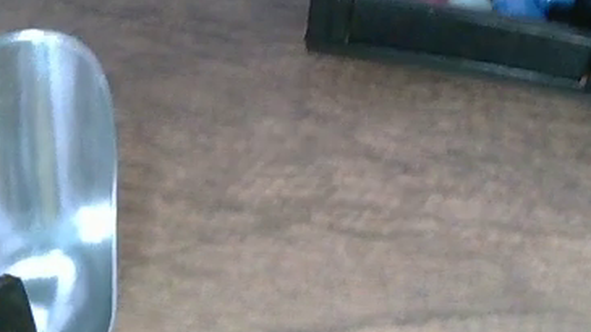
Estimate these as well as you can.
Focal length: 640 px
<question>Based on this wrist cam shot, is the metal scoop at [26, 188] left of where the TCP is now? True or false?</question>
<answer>True.</answer>
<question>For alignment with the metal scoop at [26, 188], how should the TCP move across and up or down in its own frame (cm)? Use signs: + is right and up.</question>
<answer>-10.5, -5.7</answer>
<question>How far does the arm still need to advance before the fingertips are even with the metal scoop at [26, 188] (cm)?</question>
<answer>11.4</answer>
